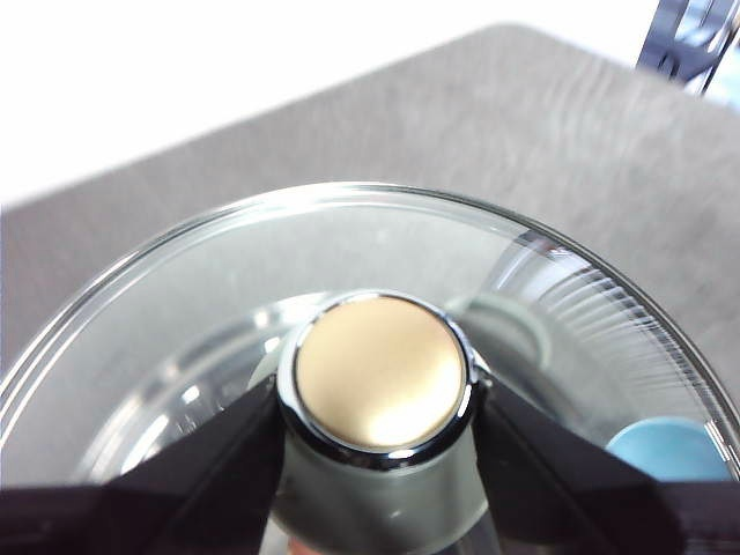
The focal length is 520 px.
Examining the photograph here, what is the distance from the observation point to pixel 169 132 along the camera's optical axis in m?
0.65

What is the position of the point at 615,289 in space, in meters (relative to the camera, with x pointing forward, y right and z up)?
(0.201, 0.091, -0.004)

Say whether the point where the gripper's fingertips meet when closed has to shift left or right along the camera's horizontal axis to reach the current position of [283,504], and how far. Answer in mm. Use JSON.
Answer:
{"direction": "left", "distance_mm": 21}

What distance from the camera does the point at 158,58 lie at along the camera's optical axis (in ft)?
1.92

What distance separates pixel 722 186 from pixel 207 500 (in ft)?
2.31

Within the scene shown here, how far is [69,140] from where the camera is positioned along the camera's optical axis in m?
0.57

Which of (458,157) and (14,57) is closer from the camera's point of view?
(14,57)

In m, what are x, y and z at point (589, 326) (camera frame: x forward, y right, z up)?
(0.213, 0.085, -0.020)

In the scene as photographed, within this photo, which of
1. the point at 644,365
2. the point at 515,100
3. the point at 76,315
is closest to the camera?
the point at 76,315

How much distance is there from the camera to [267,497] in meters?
0.11

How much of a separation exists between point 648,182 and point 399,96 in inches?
13.84

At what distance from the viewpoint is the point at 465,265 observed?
22.8cm

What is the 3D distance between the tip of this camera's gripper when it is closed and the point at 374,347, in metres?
0.02

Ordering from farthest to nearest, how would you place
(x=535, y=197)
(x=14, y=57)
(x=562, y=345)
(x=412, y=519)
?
1. (x=535, y=197)
2. (x=14, y=57)
3. (x=562, y=345)
4. (x=412, y=519)

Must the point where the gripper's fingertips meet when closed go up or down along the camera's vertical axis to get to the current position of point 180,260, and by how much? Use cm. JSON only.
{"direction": "up", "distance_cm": 3.3}

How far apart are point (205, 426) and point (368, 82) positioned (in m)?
0.76

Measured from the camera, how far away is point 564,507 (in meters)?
0.08

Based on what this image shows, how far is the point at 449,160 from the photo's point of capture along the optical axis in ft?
2.14

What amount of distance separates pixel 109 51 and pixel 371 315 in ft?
1.85

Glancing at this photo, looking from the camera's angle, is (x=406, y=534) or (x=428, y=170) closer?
(x=406, y=534)

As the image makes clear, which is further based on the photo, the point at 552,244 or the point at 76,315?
the point at 552,244

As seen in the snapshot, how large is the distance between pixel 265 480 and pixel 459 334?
0.05m

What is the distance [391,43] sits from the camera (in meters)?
0.82

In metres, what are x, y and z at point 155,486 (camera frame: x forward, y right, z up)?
(0.078, -0.033, -0.031)

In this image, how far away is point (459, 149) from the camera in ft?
2.19

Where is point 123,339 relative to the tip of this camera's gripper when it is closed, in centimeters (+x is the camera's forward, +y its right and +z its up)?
(5.5, -9.1, 0.5)

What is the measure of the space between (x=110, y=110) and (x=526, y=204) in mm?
474
